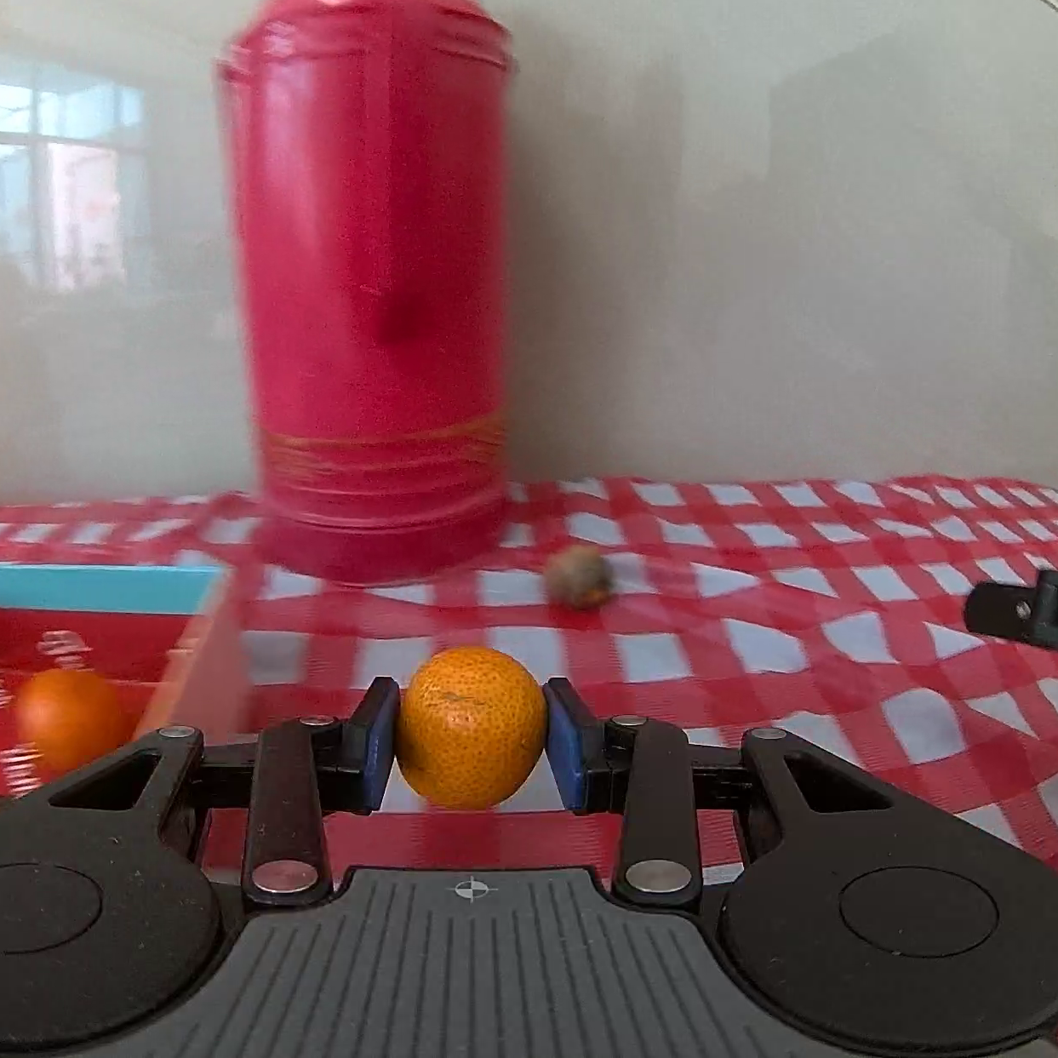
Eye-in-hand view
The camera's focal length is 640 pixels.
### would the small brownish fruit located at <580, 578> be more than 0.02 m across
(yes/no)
yes

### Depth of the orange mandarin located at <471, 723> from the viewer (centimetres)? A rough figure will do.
12 cm, roughly.

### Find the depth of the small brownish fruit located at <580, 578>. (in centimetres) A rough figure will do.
29 cm from the camera.

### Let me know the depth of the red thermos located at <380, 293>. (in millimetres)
Close to 252 mm.

